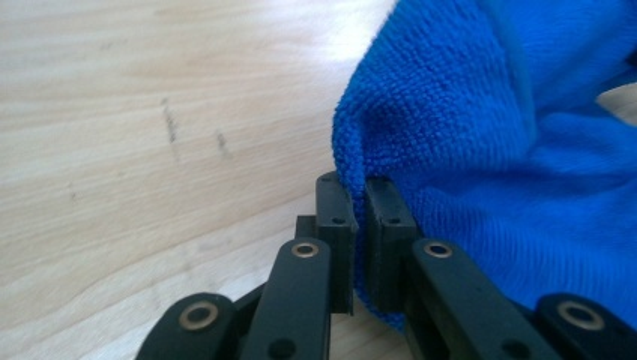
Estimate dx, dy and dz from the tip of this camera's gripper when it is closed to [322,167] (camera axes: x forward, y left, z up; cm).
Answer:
(4.0, 0.8, 1.3)

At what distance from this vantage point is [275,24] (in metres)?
0.21

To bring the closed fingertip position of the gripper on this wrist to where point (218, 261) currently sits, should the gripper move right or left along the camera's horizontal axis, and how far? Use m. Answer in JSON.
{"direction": "left", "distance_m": 0.048}

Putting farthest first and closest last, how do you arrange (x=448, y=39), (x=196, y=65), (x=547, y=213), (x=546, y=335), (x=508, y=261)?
(x=196, y=65)
(x=547, y=213)
(x=508, y=261)
(x=448, y=39)
(x=546, y=335)

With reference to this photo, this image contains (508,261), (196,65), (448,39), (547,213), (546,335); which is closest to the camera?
(546,335)

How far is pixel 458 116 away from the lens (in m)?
0.10

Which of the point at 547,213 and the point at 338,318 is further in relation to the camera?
the point at 547,213

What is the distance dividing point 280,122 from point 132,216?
7.9 cm

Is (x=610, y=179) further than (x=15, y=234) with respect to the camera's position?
Yes

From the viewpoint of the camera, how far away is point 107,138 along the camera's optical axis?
0.15 m

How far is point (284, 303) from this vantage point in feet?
0.18

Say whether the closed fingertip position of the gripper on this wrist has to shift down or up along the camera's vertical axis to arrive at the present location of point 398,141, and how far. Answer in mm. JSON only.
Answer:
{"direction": "up", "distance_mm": 19}

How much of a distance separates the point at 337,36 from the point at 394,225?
171 mm

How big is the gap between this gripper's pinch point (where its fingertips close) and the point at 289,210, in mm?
35

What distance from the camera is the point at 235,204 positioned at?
138 millimetres

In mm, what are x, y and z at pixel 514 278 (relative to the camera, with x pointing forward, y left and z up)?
(106, -64, -32)

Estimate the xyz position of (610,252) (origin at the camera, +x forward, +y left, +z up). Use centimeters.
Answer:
(13.1, -11.8, -3.0)

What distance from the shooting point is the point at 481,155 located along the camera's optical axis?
0.330 feet

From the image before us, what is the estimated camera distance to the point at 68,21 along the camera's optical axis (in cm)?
19.3

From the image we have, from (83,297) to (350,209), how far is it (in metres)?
0.10

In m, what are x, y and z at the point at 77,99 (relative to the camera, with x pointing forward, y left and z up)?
(0.161, 0.120, 0.040)

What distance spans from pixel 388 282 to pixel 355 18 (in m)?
0.20

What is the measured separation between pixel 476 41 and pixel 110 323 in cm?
14.5

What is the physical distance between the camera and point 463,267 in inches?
2.52

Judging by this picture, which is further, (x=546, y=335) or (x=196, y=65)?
(x=196, y=65)

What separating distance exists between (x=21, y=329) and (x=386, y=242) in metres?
0.12

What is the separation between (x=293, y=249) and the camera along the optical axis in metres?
0.07
